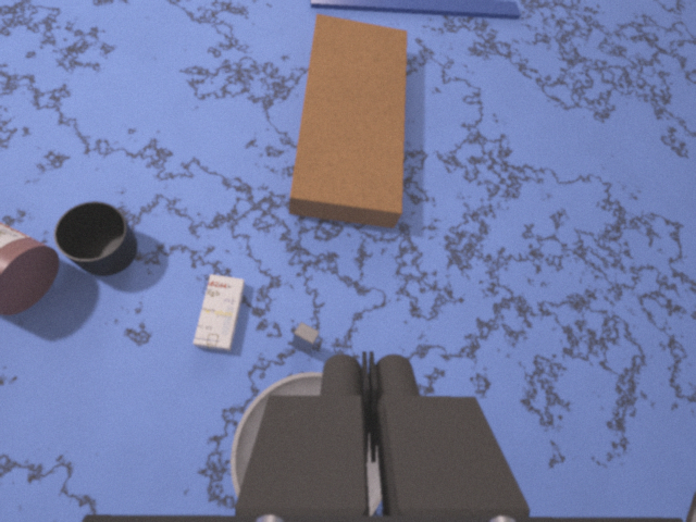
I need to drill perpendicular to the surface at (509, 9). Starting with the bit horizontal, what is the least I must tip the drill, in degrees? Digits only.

88

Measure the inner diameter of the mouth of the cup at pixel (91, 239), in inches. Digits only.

2.1

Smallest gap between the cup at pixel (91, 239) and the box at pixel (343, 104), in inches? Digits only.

5.8

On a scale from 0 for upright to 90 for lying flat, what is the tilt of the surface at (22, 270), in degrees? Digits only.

0

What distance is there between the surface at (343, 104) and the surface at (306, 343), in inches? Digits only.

10.5

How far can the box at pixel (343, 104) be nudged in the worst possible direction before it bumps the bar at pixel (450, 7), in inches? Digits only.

2.0

